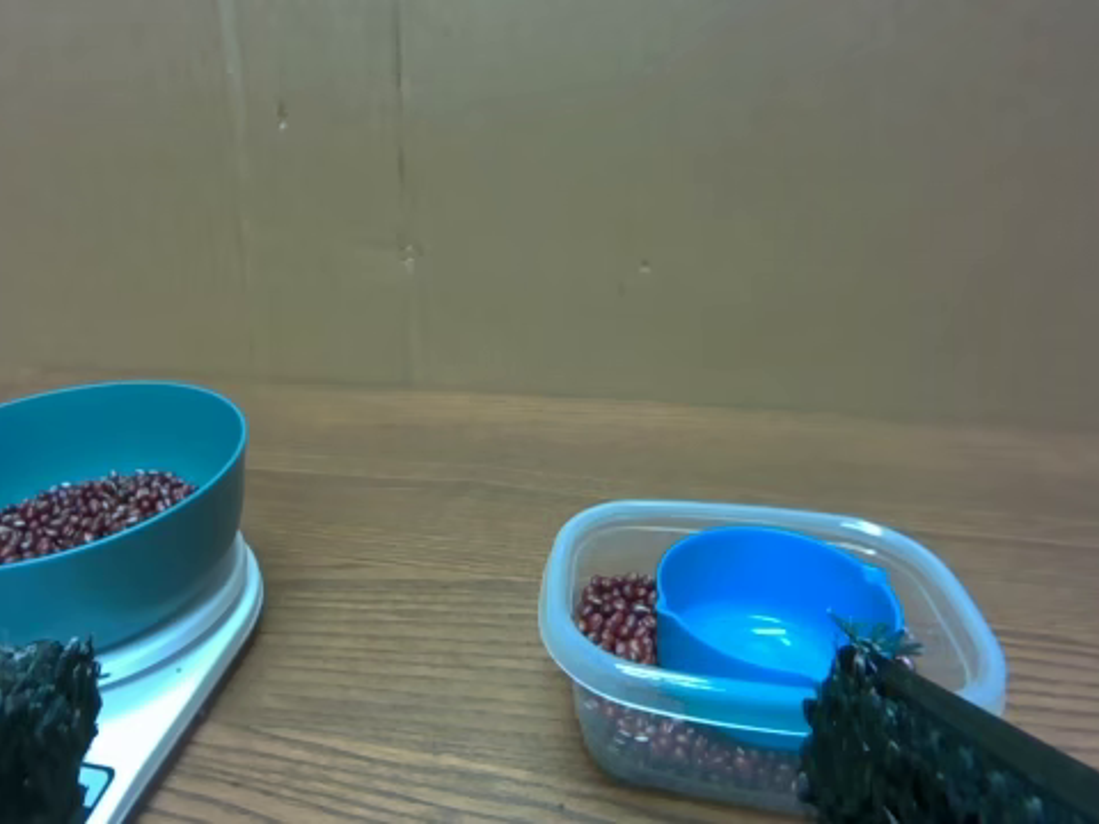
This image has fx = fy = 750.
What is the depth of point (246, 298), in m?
0.653
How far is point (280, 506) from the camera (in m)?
0.481
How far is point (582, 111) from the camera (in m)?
0.541
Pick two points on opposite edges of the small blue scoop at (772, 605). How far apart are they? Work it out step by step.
True size ≈ 8.7 cm
Opposite edges: (658, 596), (900, 616)
Size in pixels = √((900 − 658)² + (616 − 596)²) = 243 px
